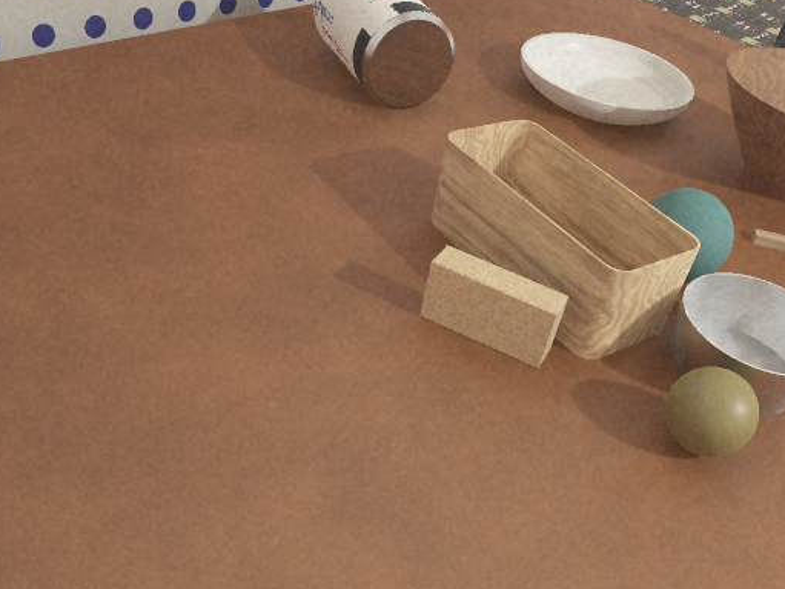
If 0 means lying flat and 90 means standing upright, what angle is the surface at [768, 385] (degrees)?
about 82°
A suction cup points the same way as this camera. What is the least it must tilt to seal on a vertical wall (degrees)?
about 37°
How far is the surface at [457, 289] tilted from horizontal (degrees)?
about 90°
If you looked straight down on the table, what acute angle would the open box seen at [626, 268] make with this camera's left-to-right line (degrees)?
about 56°
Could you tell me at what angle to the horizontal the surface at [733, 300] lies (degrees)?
about 77°
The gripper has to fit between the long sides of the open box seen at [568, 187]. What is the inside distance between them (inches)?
about 2.6 inches
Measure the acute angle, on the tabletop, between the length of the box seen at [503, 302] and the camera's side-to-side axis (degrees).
about 28°
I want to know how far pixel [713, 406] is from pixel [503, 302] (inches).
about 4.4 inches
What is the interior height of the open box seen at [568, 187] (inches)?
about 2.2 inches
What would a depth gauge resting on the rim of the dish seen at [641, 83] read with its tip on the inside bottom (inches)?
about 0.8 inches
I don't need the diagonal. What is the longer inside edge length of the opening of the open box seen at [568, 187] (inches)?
about 5.8 inches
